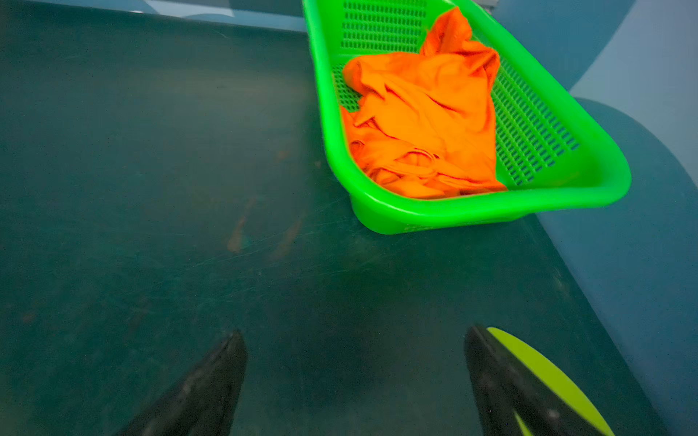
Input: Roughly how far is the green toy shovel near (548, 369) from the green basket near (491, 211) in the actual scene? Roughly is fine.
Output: Around 0.15 m
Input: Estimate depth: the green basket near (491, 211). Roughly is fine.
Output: Around 0.17 m
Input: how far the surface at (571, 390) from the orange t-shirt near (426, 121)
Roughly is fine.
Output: Around 0.27 m
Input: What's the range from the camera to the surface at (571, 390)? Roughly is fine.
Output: Around 0.20 m
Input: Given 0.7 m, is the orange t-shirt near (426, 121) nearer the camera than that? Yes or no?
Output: Yes
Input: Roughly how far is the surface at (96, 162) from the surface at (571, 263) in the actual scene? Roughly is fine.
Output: Around 0.50 m
